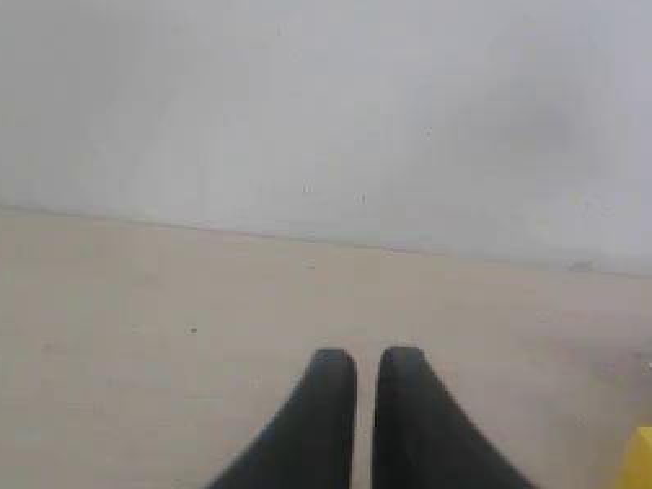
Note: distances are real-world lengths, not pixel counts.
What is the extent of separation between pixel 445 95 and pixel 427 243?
142 mm

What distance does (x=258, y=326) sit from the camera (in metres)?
0.58

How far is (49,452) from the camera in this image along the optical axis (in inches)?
17.16

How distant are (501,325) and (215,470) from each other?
0.28 m

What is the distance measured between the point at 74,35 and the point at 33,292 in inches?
8.13

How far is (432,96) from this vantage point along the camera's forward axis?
0.68m

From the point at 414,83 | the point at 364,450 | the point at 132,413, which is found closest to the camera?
the point at 364,450

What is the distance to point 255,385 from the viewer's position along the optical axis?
0.51 m

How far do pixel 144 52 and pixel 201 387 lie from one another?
0.29 m

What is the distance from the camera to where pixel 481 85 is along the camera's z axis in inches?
26.67

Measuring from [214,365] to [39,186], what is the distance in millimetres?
270

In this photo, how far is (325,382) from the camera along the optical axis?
0.10 metres

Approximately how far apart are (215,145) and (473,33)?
0.776ft

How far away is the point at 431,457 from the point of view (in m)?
0.08

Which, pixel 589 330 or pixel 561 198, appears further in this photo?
pixel 561 198

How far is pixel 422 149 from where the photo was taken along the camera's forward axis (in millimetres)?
699

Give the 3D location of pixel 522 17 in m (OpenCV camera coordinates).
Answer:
(0.163, -0.189, 0.653)

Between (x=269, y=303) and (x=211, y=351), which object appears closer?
(x=211, y=351)

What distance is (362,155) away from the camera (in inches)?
27.51

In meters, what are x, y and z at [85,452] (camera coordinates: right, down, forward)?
(-0.126, 0.110, 0.439)

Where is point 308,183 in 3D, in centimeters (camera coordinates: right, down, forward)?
(-1.5, -5.4, 70.7)

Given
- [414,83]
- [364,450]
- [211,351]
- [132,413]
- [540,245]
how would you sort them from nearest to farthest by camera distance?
[364,450] < [132,413] < [211,351] < [414,83] < [540,245]

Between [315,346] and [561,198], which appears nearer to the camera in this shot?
[315,346]
